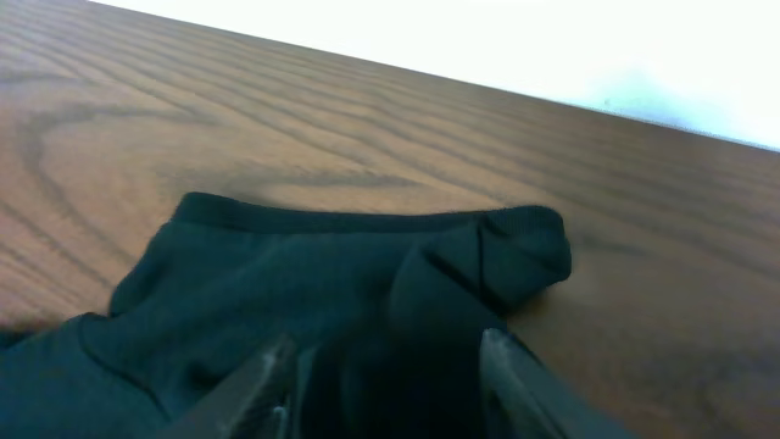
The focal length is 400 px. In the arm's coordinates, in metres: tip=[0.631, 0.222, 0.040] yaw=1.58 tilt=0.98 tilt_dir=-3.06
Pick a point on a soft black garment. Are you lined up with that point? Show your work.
Soft black garment: at (385, 288)
Spot straight below the gripper: (396, 381)
Error right in the image ≈ -0.003 m
Error up in the image ≈ 0.029 m
Image right, in the arm's axes = (cos(yaw), sin(yaw)) = (cos(1.58), sin(1.58)) = (-0.009, 1.000)
Image up, in the arm's axes = (-sin(yaw), cos(yaw)) = (-1.000, -0.009)
Move = error right × image right + error up × image up = -0.003 × (-0.009, 1.000) + 0.029 × (-1.000, -0.009) = (-0.029, -0.003) m
New position = tip + move = (0.631, 0.222) + (-0.029, -0.003) = (0.602, 0.219) m
Length of the move = √((-0.029)² + (-0.003)²) = 0.029 m
Lined up (within 0.02 m)? 0.029 ≥ 0.02, so no
